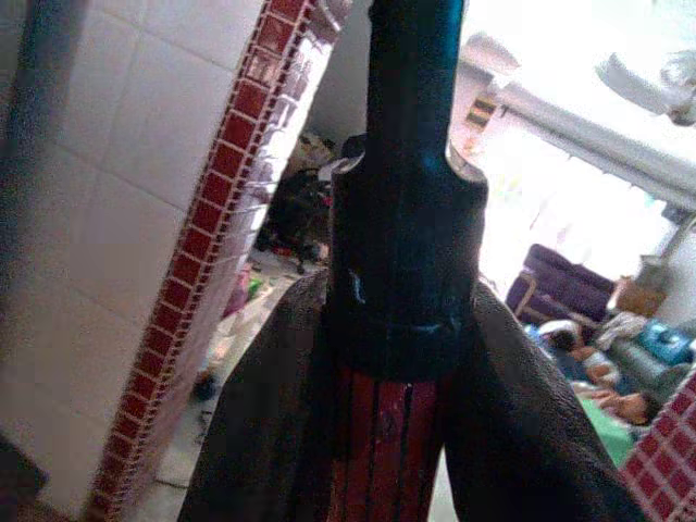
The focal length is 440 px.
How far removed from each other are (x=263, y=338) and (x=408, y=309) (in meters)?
0.025

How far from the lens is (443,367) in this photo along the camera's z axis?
6.7 centimetres

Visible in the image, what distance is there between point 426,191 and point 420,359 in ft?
0.080

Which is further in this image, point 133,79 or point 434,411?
point 133,79

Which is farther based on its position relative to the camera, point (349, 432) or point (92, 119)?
point (92, 119)

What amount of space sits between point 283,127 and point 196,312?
339 millimetres

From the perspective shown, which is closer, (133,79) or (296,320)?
(296,320)

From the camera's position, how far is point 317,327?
6.9 centimetres

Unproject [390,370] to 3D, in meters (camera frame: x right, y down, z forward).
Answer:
(0.006, 0.016, 0.065)

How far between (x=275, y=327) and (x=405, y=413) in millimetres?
25

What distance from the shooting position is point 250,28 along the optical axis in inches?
23.65

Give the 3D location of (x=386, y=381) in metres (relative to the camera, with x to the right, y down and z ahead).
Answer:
(0.005, 0.018, 0.067)

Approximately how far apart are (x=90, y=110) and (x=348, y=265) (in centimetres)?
78.6

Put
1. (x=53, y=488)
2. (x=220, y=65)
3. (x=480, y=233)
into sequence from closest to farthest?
1. (x=480, y=233)
2. (x=220, y=65)
3. (x=53, y=488)

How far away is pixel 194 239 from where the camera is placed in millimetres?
700

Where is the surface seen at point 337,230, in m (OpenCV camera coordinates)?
(-0.002, -0.004, 0.066)

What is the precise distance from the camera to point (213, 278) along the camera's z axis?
0.752 meters

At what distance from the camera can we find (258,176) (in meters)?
0.710

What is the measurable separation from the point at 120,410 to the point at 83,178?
1.387 feet

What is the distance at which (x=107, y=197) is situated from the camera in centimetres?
72.5

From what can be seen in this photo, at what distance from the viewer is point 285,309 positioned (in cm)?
7.5

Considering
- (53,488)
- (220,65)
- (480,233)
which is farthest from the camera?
(53,488)

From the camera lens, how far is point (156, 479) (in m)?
1.074
